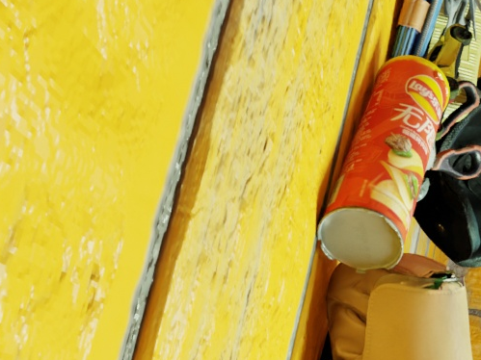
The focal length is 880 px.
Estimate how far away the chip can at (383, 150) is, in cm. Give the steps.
Opposite edges: (422, 57), (351, 267)
Real size parallel to the image plane ~ 18.7 cm
Size in the image = sqrt((422 - 351)**2 + (267 - 57)**2) = 222 px
Depth = focal length * real size / size in the image = 880 * 18.7 / 222 = 74.1 cm
